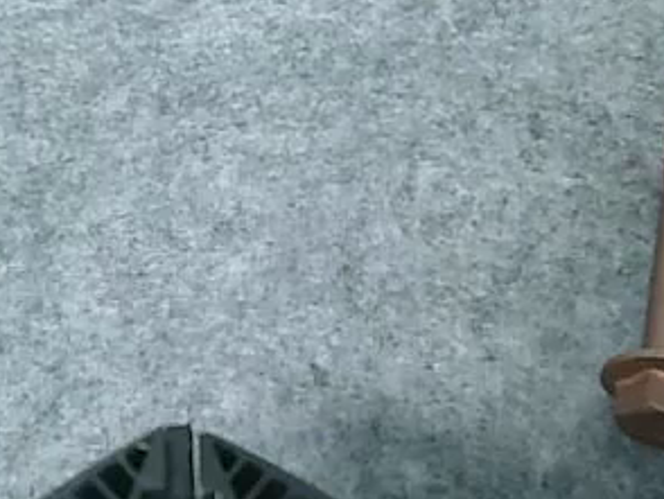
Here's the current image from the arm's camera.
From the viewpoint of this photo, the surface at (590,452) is 17.1 cm away.
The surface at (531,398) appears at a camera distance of 17.6 cm.
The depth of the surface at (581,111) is 20.2 cm.
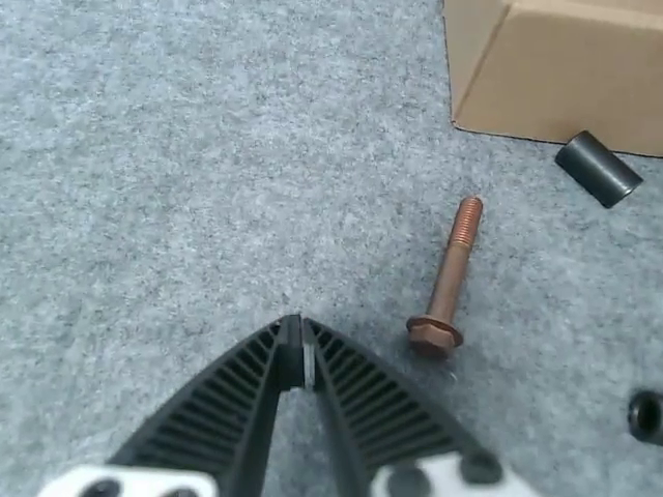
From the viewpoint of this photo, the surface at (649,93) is 20.0 cm away.
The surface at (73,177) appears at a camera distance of 19.5 cm.
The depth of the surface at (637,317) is 19.4 cm.
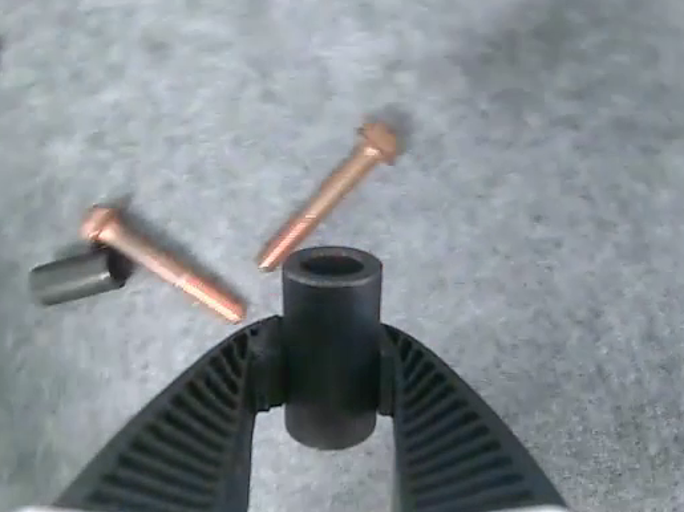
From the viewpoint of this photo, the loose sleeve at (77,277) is 24.7 cm away.
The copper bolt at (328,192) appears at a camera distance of 23.8 cm.
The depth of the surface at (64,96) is 25.5 cm.
